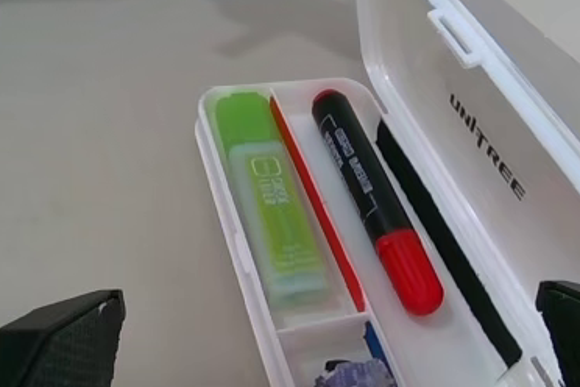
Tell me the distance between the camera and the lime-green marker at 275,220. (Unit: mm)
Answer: 250 mm
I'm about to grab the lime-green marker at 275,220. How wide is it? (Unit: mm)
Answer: 26 mm
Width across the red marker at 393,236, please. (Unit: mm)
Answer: 18 mm
